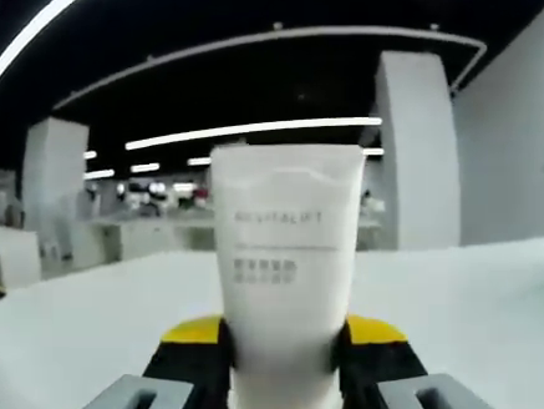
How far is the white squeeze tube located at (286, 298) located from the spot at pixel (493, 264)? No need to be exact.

757 mm.

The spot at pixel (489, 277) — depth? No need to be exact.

442 mm.

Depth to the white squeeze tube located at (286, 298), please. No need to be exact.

89 mm.

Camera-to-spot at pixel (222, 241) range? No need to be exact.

95 mm.

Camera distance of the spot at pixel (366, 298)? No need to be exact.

462 mm.

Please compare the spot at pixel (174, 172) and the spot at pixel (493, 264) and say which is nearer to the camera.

The spot at pixel (493, 264).

